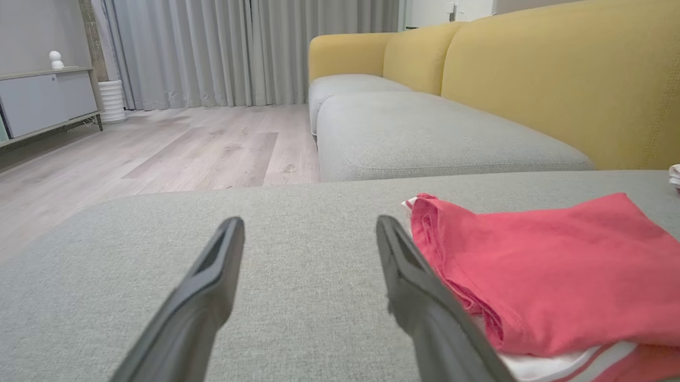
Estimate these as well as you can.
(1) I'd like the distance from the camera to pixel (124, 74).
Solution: It's 340 centimetres away.
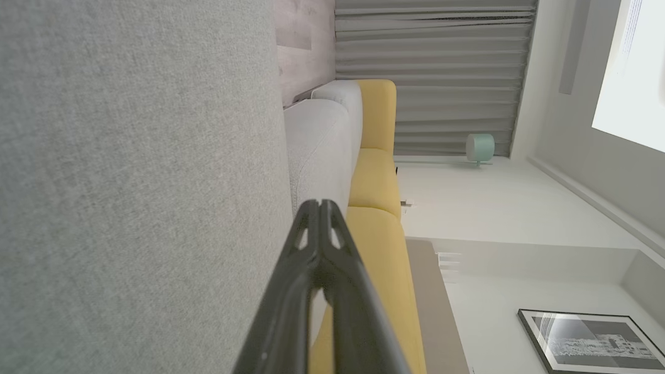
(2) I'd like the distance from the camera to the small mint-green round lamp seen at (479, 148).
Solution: It's 309 centimetres away.
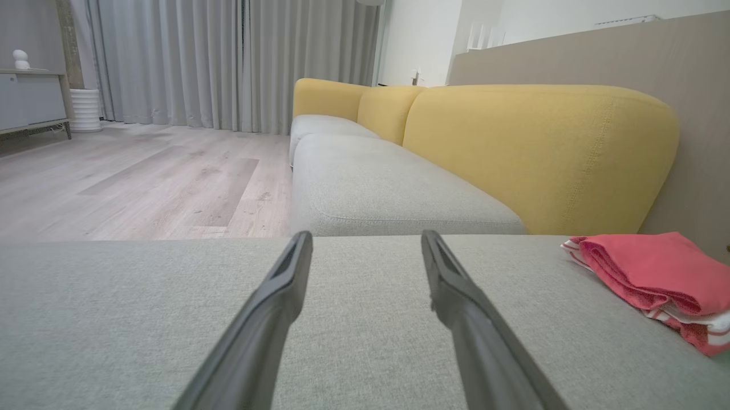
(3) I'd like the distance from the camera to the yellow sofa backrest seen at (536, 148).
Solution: It's 72 centimetres away.
